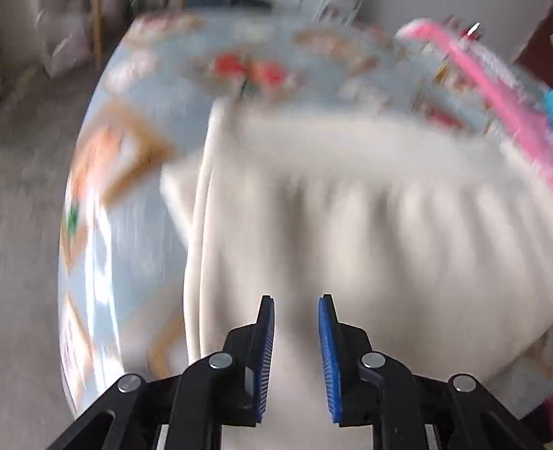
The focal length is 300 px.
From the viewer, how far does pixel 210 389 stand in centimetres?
6.6

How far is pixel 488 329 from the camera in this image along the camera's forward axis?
17.0cm

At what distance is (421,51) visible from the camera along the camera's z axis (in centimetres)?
56.0

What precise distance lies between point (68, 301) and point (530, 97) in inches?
47.40

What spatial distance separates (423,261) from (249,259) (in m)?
0.119

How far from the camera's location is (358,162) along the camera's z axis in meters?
0.228

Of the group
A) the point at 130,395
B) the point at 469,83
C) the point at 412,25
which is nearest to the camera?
the point at 130,395

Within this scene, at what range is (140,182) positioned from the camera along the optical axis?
0.202 m

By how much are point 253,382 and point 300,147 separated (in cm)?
18.7

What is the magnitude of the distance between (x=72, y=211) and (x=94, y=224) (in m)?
0.049

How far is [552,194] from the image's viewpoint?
302mm

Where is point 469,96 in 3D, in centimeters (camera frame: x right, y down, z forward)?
(37.7, -26.0, 46.5)

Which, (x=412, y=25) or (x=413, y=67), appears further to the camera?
(x=412, y=25)

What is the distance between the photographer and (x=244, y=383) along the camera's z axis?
0.240 feet

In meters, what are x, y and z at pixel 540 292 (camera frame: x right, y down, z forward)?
(0.260, 0.066, 0.204)

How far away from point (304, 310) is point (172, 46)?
359mm

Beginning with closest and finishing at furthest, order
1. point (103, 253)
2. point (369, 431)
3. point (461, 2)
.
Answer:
point (369, 431), point (103, 253), point (461, 2)

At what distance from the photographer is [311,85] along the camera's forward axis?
0.336 metres

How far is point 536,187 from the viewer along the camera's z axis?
1.033 ft

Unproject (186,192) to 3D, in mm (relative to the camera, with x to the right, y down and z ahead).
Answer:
(-59, -21, 188)

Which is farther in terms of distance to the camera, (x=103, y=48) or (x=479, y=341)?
(x=103, y=48)

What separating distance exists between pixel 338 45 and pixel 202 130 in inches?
13.84

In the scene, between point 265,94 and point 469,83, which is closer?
point 265,94
